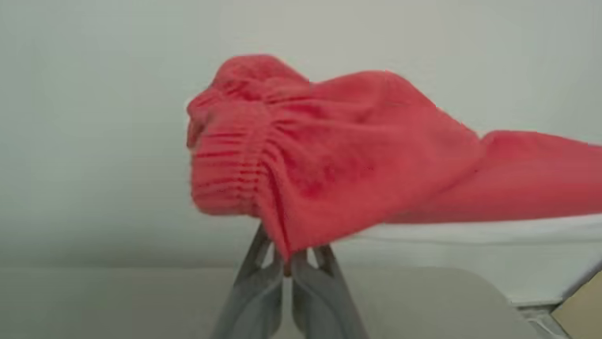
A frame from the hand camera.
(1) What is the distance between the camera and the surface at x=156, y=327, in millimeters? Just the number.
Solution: 332
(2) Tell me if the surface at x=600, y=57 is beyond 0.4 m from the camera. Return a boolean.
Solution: True
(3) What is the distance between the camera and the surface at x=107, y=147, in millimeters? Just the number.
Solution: 394
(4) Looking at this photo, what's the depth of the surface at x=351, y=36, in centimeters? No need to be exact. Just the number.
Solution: 42
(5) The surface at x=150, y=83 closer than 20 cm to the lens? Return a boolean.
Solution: False
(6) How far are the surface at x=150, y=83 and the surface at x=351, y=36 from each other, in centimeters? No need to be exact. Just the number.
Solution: 21
